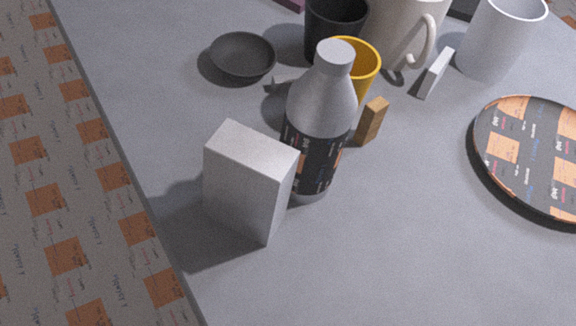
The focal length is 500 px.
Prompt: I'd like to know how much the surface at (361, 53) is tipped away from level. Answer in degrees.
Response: 83°

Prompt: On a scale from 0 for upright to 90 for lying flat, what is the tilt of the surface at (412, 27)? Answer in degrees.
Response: 1°

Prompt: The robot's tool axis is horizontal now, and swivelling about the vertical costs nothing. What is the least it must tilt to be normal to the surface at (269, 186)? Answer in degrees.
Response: 0°

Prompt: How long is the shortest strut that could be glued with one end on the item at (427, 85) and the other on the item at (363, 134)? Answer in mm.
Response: 94 mm

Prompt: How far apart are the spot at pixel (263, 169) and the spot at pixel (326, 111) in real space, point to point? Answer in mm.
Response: 69 mm

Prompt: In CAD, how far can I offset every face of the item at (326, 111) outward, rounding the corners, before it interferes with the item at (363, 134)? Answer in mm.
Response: 54 mm

